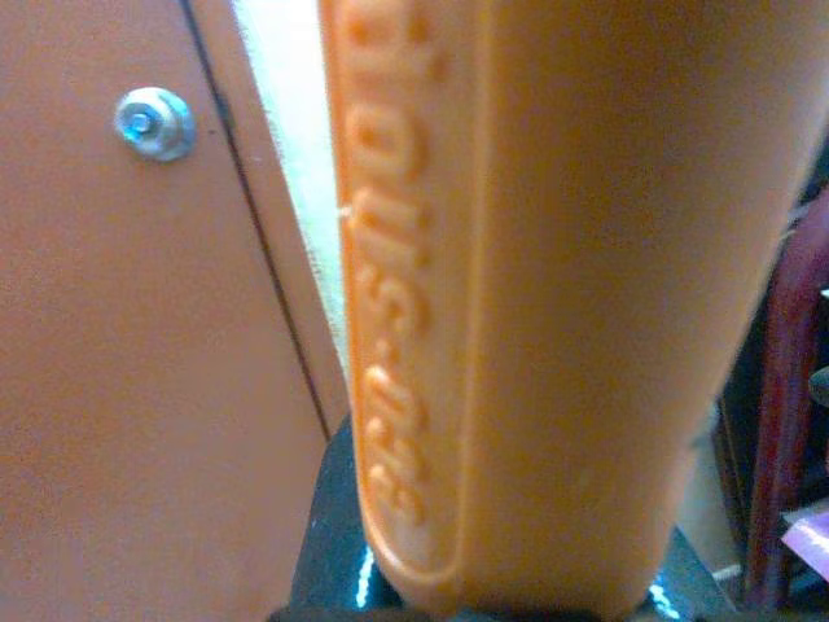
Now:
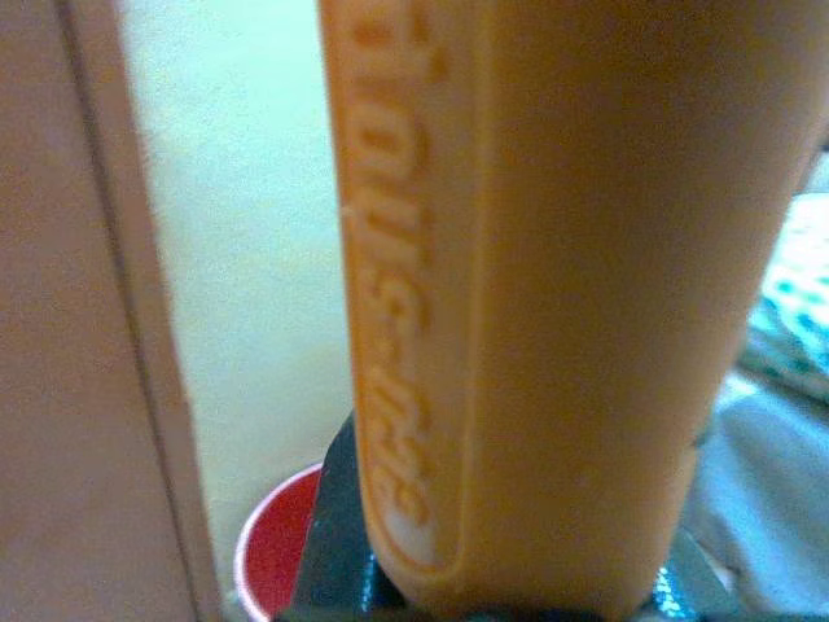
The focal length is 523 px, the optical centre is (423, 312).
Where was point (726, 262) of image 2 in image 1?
moved
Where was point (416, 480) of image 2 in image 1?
moved
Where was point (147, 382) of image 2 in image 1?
hidden
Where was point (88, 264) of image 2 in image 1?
[266, 353]
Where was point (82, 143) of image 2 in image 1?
[248, 241]
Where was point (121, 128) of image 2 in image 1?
[279, 221]
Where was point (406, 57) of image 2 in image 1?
moved
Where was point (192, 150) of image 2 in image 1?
hidden
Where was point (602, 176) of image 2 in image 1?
moved
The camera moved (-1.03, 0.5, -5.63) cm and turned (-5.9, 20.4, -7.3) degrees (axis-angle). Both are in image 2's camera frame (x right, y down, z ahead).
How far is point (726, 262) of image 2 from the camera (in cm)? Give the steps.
Match in image 1: it moved, so can't triangulate
Depth by eye ~ 4.5 cm
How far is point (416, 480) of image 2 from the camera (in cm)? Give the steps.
Match in image 1: it moved, so can't triangulate
Depth by eye ~ 5.9 cm
